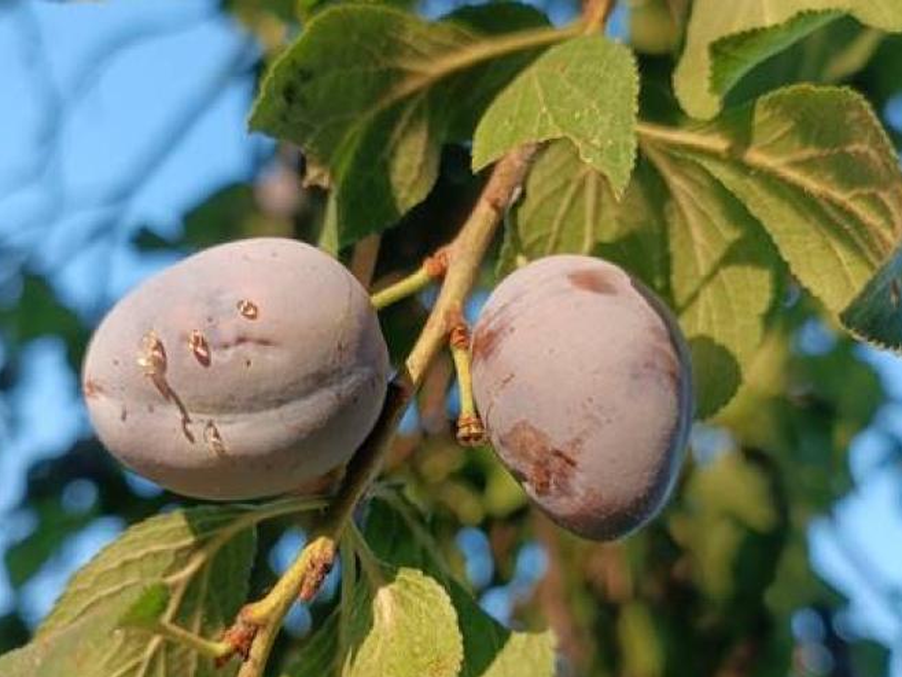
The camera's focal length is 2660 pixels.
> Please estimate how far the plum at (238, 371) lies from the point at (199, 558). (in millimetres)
About 54 millimetres, straight-line.
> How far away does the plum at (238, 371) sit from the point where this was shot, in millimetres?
Approximately 350 millimetres.
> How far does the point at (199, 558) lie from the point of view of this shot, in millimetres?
About 396 millimetres.
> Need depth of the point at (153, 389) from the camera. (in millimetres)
I'd say 354 millimetres.
